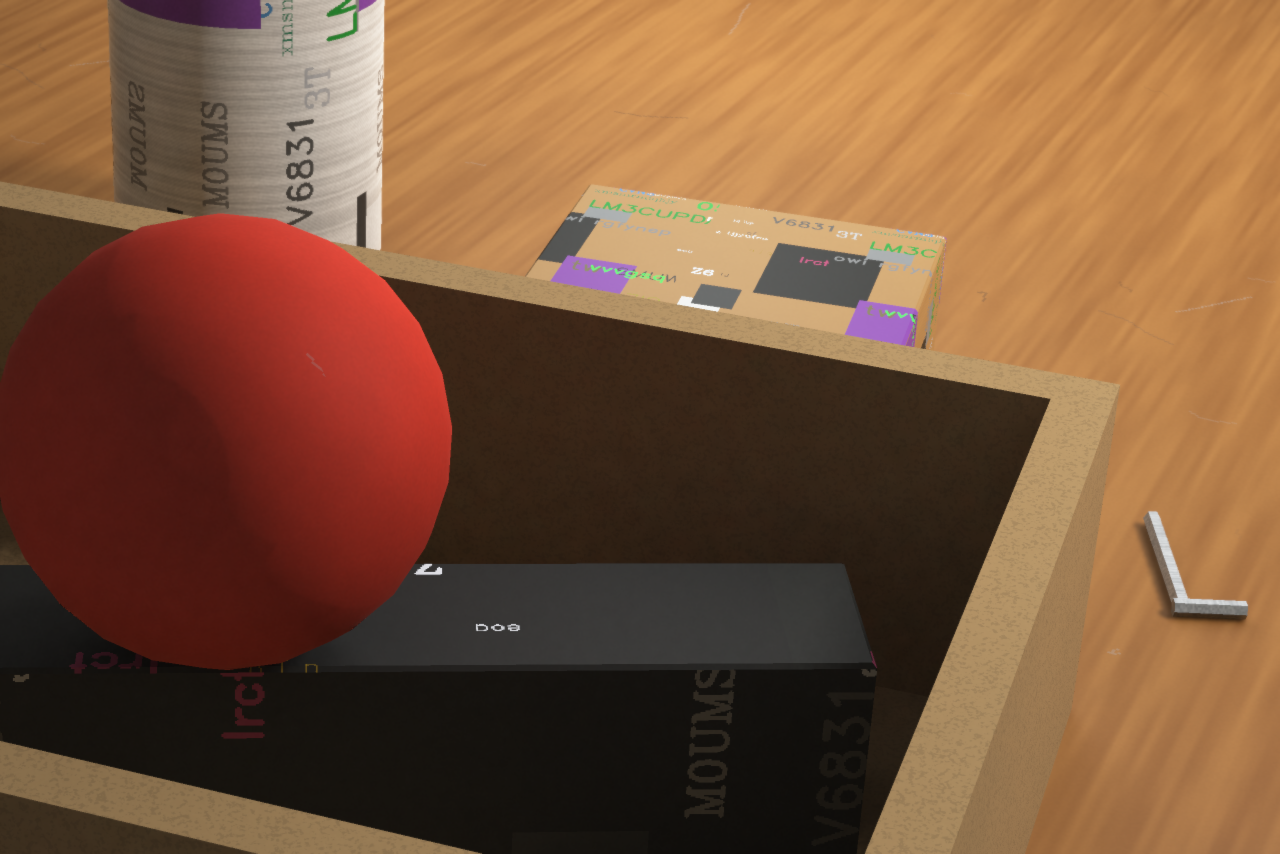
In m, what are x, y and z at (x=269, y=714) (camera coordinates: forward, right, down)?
(0.494, -0.065, 0.050)

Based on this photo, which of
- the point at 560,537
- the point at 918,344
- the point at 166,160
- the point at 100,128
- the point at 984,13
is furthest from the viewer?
the point at 984,13

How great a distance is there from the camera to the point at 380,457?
1.495 ft

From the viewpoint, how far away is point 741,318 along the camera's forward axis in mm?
564

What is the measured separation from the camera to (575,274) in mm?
642

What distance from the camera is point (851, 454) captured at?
0.56 m

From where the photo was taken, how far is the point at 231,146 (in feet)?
2.30

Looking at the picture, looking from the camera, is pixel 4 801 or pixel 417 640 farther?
pixel 417 640

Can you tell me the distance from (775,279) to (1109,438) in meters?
0.12

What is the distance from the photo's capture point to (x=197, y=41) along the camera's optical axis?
690 mm

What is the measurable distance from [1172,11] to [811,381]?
0.47m

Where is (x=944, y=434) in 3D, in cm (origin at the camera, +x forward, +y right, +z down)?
(55.0, 5.9, 0.1)

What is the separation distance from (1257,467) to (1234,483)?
0.037 feet

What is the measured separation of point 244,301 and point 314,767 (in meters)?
0.10

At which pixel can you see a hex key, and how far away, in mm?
(1176,583), 623 mm

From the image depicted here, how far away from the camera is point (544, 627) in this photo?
1.663 feet

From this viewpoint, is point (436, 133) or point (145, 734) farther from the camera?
point (436, 133)

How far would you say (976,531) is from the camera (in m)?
0.56
